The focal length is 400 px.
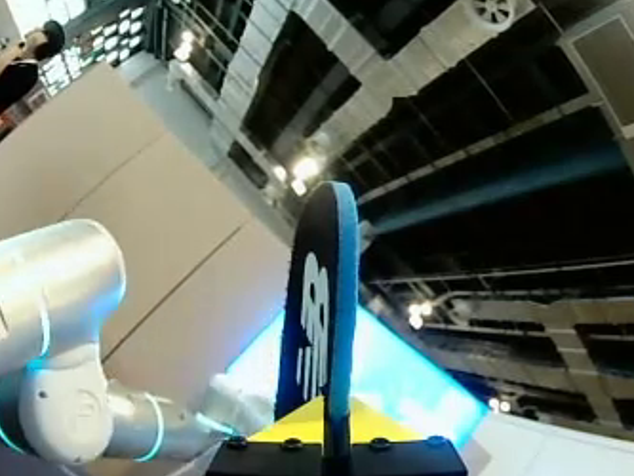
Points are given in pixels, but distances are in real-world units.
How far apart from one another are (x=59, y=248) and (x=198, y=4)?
761.3 centimetres

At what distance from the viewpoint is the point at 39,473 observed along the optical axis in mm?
585

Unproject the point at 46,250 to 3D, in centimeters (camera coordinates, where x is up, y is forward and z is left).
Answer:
(-0.9, 26.6, 21.4)

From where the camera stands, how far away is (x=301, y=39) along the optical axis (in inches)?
209.36

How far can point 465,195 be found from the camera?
5.099m

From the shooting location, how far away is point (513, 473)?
238.1cm

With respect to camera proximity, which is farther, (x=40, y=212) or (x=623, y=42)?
(x=623, y=42)

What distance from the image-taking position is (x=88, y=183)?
6.602 feet

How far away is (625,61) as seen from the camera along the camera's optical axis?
100.13 inches

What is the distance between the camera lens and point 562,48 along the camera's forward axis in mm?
2983

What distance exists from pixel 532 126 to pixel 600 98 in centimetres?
95.6

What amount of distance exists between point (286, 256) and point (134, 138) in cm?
114.5

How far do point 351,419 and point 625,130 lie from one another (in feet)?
13.903

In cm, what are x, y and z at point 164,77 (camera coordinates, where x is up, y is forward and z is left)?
(362.4, 816.0, 348.4)

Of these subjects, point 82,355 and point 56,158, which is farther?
point 56,158

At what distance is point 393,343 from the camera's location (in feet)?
5.677

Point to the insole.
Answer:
(322, 290)

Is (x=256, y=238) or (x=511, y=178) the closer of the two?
(x=256, y=238)
